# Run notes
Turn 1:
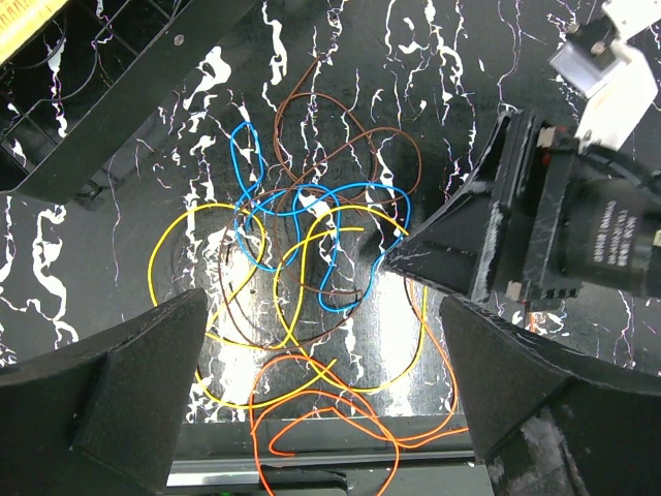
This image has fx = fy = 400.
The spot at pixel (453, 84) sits 33.0 centimeters from the camera.
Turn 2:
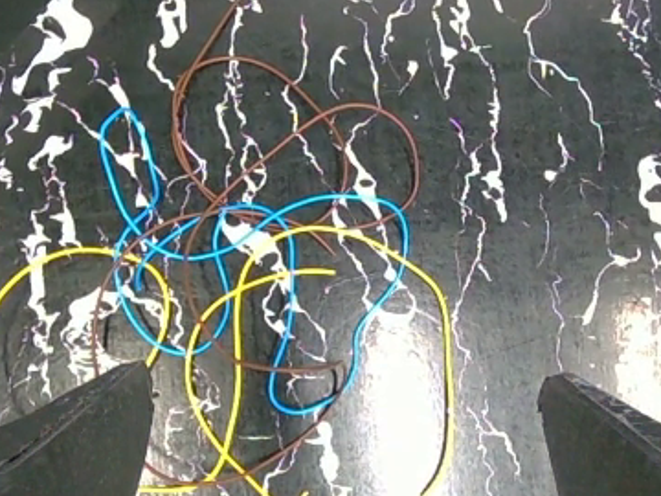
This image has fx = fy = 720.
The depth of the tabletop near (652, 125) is 38.1 centimeters.
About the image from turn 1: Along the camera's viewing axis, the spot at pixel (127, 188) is 32.1 centimeters out.
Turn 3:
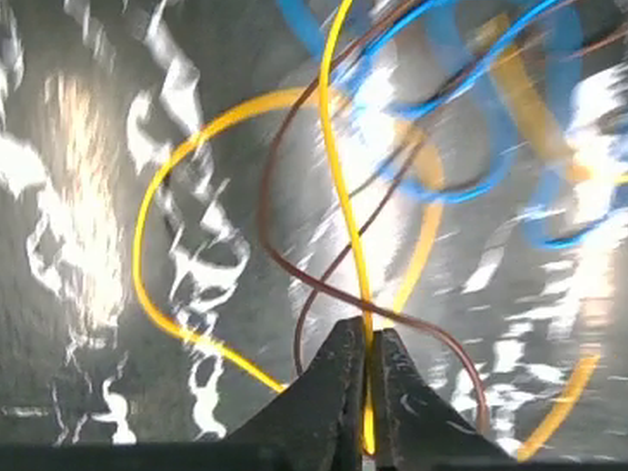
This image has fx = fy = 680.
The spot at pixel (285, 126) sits 24.2 centimeters from the camera.
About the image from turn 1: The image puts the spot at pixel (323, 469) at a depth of 33.2 centimeters.
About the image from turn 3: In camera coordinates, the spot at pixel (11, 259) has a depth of 24.5 centimeters.
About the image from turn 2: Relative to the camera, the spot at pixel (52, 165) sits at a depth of 34.6 centimeters.
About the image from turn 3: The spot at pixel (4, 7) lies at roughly 22.5 centimeters from the camera.
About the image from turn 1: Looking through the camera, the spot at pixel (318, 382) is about 32.9 centimeters away.
